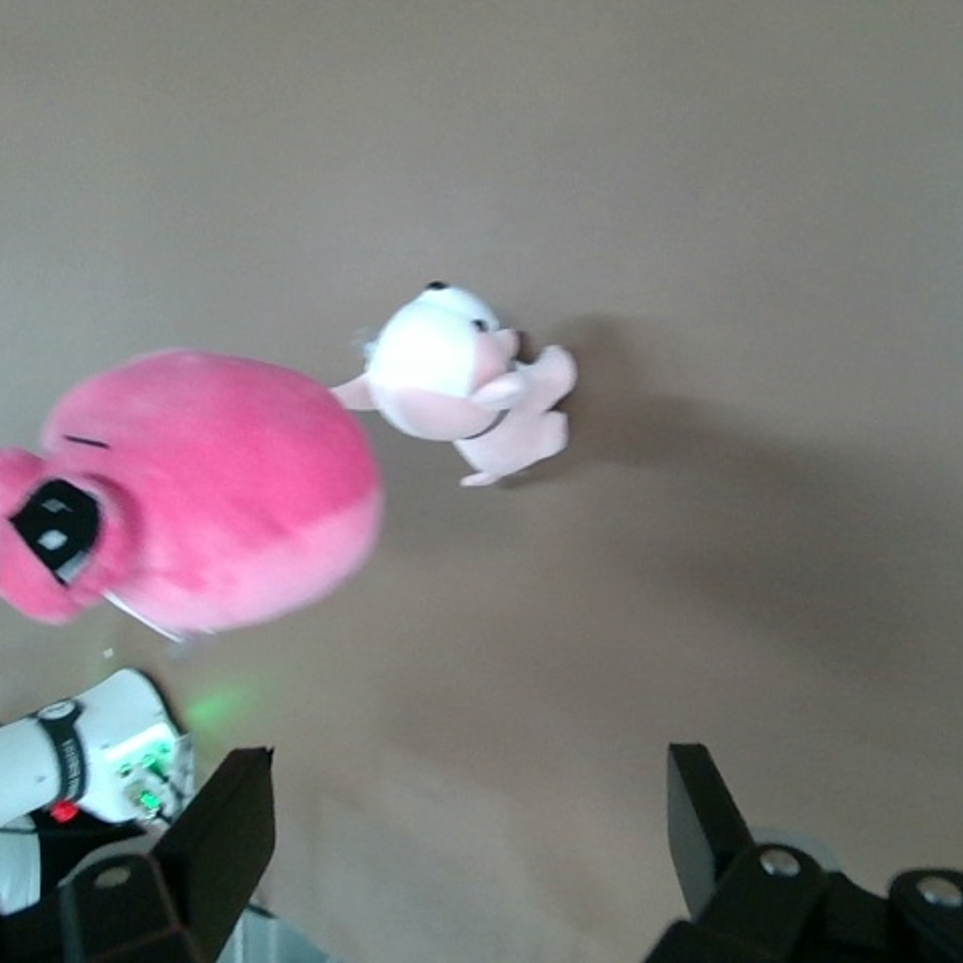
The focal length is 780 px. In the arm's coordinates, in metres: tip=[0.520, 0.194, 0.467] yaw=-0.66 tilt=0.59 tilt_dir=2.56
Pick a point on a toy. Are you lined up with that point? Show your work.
Toy: at (215, 492)
Going straight down, the gripper lands at: (862, 476)
Error right in the image ~ -0.202 m
Error up in the image ~ 0.029 m (measured parallel to the ground, though from here the point appears below the landing spot)
Image right, in the arm's axes = (cos(yaw), sin(yaw)) = (cos(-0.66), sin(-0.66)) = (0.790, -0.613)
Image up, in the arm's axes = (-sin(yaw), cos(yaw)) = (0.613, 0.790)
Move = error right * image right + error up * image up = -0.202 * (0.790, -0.613) + 0.029 * (0.613, 0.790) = (-0.142, 0.147) m
New position = tip + move = (0.520, 0.194) + (-0.142, 0.147) = (0.378, 0.341) m
Distance to move = sqrt((-0.142)**2 + 0.147**2) = 0.204 m
Lined up (within 0.02 m)? 0.204 >= 0.02, so no
